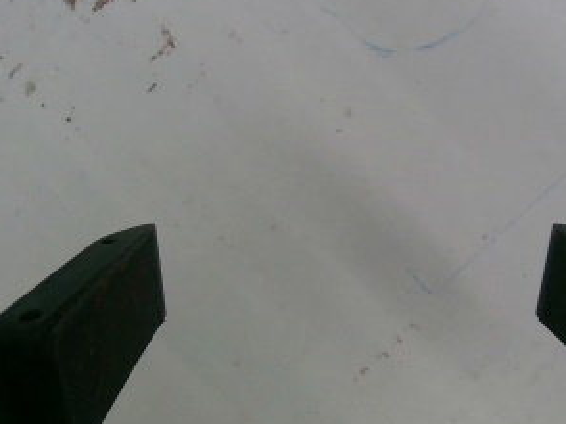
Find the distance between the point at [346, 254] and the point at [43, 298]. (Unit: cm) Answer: Best guess: 12.8 centimeters.
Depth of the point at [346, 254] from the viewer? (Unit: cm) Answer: Estimated at 17.8 centimeters.
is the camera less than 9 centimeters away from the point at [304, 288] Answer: no
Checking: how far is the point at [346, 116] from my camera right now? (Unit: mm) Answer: The camera is 173 millimeters from the point at [346, 116].
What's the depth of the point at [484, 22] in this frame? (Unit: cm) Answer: 16.2 centimeters, roughly.
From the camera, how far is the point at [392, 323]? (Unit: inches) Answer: It's 7.0 inches away.
